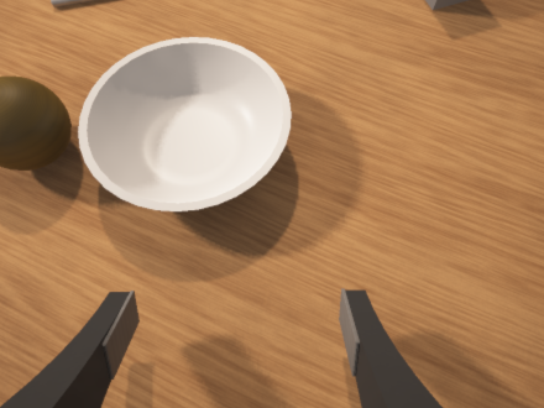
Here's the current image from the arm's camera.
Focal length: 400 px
The z-distance from the camera to the ball at (16,123) is 13.6 cm.
Measured from the camera, the bowl at (184,124) is 16.6 cm away.
A string stretched from the ball at (16,123) to the bowl at (184,124) would measure 5.8 cm.
Point (488,189) appears at a camera distance of 15.6 cm.
The camera is separated from point (219,48) by 16.2 cm.
Point (475,106) appears at a camera distance of 17.3 cm.
The camera is separated from point (378,212) by 15.3 cm.
